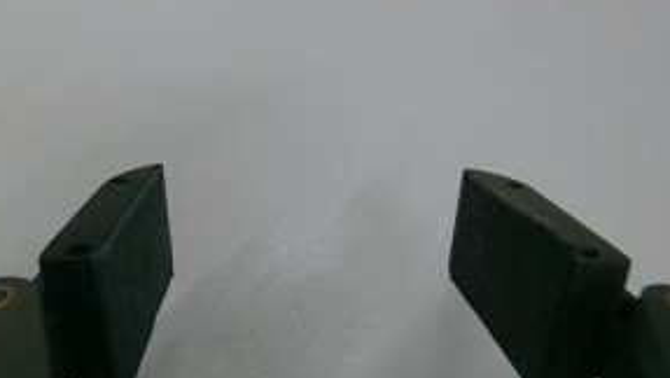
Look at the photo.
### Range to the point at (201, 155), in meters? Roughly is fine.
0.14 meters.

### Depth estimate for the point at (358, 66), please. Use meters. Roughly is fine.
0.17 meters.

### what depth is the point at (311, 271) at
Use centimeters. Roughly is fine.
13 centimeters.

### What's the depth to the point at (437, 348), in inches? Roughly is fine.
5 inches.

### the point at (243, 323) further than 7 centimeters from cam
Yes.

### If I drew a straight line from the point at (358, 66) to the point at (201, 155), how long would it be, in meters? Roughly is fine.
0.06 meters.

